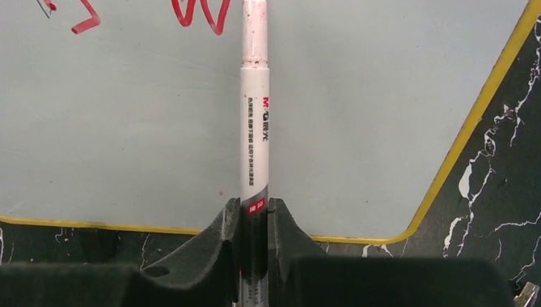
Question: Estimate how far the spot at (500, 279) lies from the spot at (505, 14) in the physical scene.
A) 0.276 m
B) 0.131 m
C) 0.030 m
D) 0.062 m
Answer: B

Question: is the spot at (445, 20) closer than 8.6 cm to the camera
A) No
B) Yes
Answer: A

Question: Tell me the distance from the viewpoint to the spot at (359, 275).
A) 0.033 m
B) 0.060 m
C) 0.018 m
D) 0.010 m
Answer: A

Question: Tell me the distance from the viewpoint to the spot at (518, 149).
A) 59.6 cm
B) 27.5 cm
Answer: B

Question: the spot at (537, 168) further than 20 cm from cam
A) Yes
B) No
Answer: A

